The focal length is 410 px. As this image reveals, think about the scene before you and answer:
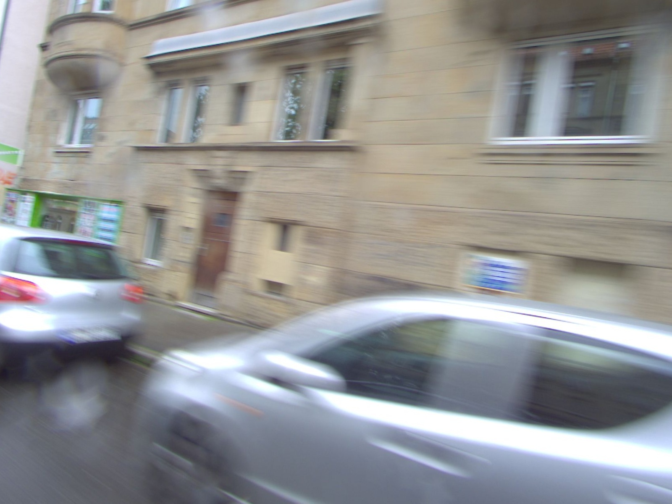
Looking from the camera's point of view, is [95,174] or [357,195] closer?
[357,195]

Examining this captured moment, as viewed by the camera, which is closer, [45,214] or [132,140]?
[132,140]

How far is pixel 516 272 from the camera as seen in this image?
5.75 m

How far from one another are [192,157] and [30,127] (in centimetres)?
796

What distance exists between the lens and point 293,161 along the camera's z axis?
298 inches

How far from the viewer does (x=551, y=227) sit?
5.53m

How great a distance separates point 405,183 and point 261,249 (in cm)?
292

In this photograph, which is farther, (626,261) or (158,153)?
(158,153)

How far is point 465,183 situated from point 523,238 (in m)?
1.14

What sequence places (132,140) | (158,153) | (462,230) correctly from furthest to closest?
1. (132,140)
2. (158,153)
3. (462,230)

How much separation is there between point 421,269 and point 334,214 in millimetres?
1710

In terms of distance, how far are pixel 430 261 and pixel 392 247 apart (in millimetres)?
651

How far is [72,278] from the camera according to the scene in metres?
4.04

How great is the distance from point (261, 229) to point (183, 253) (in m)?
2.21

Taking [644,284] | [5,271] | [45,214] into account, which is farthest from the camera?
[45,214]

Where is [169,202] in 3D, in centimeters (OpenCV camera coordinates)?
(-368, -105, 909)

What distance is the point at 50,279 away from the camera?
3.85 m

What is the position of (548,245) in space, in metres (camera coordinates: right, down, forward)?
(2.79, -0.08, 5.53)

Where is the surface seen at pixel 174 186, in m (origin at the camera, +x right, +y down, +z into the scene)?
(-3.56, -1.39, 9.06)

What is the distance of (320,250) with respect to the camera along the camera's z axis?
7042 mm

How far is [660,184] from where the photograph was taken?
5.09m

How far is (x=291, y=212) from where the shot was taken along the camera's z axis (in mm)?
7458

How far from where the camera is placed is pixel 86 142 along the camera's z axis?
38.3ft
